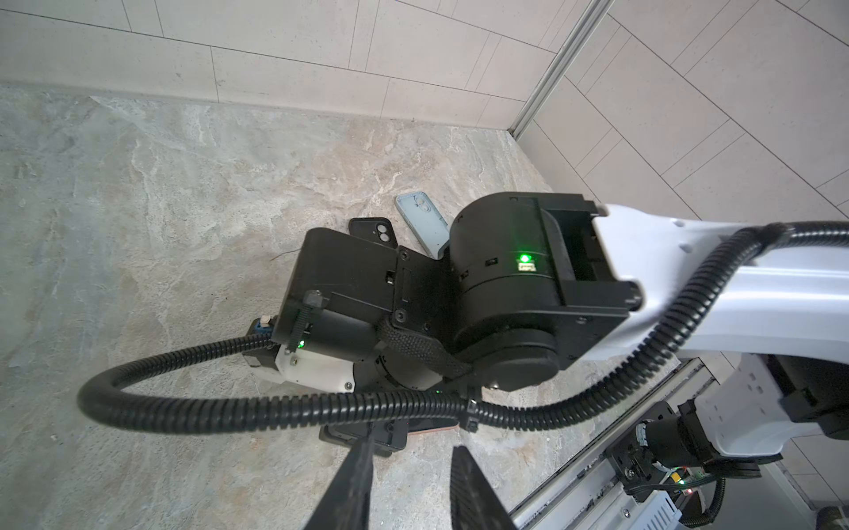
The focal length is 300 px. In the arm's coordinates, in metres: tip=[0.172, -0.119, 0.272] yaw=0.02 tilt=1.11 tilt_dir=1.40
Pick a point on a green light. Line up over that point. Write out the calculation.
Green light: pixel (523, 257)
Going straight down, the gripper lands at: (312, 490)
Error right in the picture ≈ 0.042 m
Error up in the picture ≈ 0.065 m
Picture right, in the arm's axes = (cos(yaw), sin(yaw)) = (cos(0.02), sin(0.02)) = (1.000, 0.020)
Picture up, in the arm's axes = (-sin(yaw), cos(yaw)) = (-0.020, 1.000)
Move = error right × picture right + error up × picture up = 0.042 × (1.000, 0.020) + 0.065 × (-0.020, 1.000) = (0.041, 0.066) m
Goal = tip + move = (0.172, -0.119) + (0.041, 0.066) = (0.213, -0.053) m
Distance to move = √(0.041² + 0.066²) = 0.078 m
Lined up already (within 0.02 m)? 0.078 ≥ 0.02, so no
